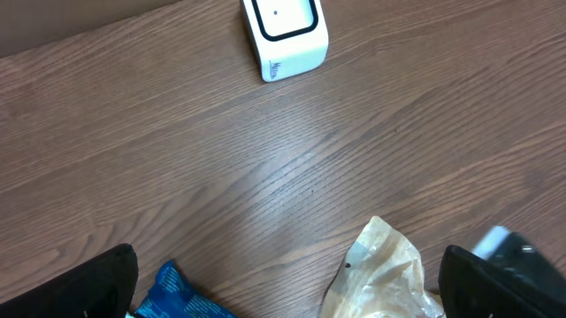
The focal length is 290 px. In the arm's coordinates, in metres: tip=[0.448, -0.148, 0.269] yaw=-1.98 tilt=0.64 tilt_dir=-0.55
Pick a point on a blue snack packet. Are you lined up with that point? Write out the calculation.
Blue snack packet: pixel (173, 300)
Going straight down, the gripper lands at: (260, 224)
Offset right in the picture ≈ -0.092 m
Offset up in the picture ≈ -0.079 m
Picture right, in the arm's axes = (cos(yaw), sin(yaw)) = (cos(-1.98), sin(-1.98)) = (-0.398, -0.917)
Picture up, in the arm's axes = (-sin(yaw), cos(yaw)) = (0.917, -0.398)
Move = offset right * picture right + offset up * picture up = -0.092 * (-0.398, -0.917) + (-0.079) * (0.917, -0.398) = (-0.036, 0.116) m
Target = tip + move = (0.448, -0.148) + (-0.036, 0.116) = (0.412, -0.032) m
Length of the move = sqrt((-0.036)^2 + 0.116^2) = 0.121 m
Lined up (within 0.02 m)? 0.121 >= 0.02, so no
